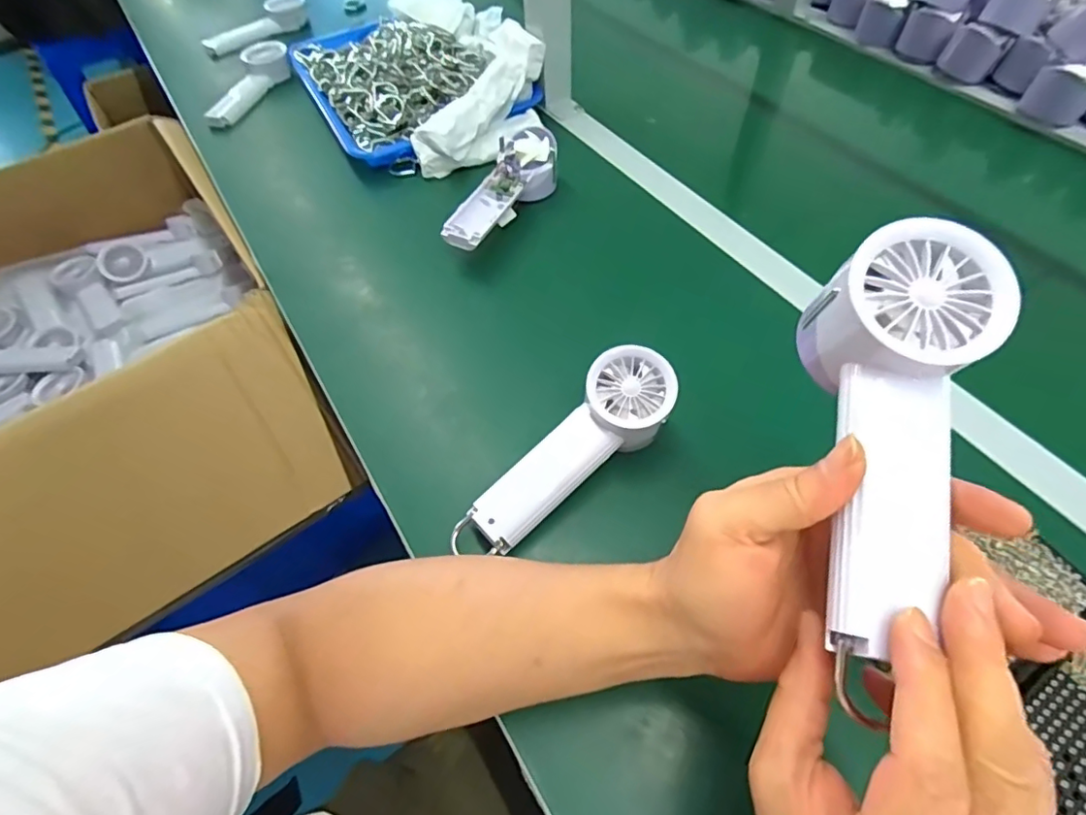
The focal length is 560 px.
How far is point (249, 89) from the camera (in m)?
0.75
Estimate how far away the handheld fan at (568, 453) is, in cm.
40.3
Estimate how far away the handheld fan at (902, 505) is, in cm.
23.3
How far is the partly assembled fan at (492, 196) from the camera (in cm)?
57.8
